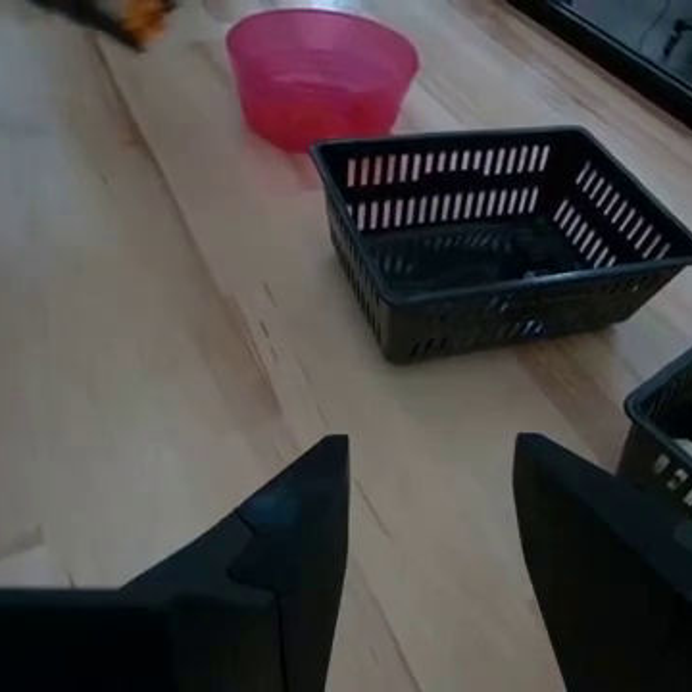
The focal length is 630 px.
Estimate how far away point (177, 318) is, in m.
0.279
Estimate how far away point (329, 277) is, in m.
0.310
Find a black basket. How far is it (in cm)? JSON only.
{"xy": [506, 241], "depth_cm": 34.2}
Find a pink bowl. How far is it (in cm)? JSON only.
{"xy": [321, 64], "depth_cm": 43.0}
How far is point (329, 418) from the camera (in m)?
0.254
